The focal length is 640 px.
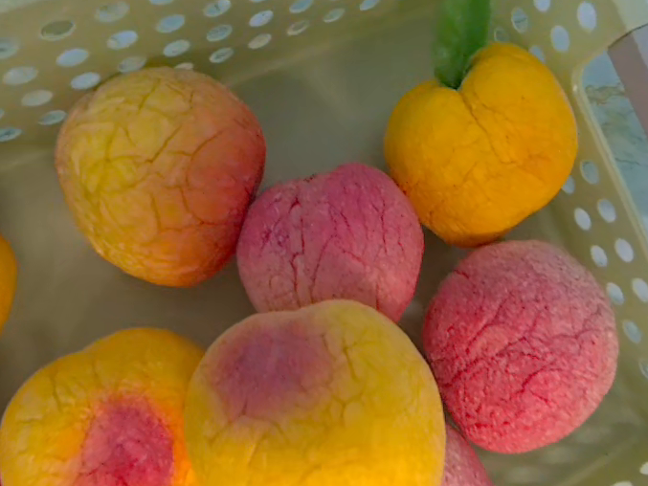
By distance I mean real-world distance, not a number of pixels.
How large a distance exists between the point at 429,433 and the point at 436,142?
0.09 m

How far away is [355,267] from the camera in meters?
0.20

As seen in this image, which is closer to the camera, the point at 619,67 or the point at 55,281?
the point at 619,67

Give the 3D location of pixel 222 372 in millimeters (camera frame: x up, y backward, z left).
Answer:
(-31, -170, 26)

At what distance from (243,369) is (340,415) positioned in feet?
0.09

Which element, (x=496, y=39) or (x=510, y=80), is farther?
(x=496, y=39)

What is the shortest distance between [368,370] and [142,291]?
10.9 centimetres

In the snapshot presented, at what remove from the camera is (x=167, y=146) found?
7.60 inches

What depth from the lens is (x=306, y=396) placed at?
156 mm

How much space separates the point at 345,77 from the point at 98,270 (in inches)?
4.65

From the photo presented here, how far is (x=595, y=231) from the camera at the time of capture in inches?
9.41

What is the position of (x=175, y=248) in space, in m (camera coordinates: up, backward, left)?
(-0.001, -0.199, 0.044)

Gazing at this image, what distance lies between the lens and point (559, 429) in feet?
0.66

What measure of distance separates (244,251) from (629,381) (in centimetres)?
16.2

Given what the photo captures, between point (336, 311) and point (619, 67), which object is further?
point (619, 67)

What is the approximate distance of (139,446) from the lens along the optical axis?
0.18 m

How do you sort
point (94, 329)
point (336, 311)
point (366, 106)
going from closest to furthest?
point (336, 311) → point (94, 329) → point (366, 106)

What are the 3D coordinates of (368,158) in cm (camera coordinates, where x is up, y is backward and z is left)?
(3.3, -25.8, -1.9)

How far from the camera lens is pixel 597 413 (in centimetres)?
25.8

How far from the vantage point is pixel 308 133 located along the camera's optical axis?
25.6 centimetres

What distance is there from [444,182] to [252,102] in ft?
0.28

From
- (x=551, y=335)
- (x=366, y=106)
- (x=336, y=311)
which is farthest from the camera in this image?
(x=366, y=106)

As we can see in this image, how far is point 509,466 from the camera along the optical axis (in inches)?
9.91
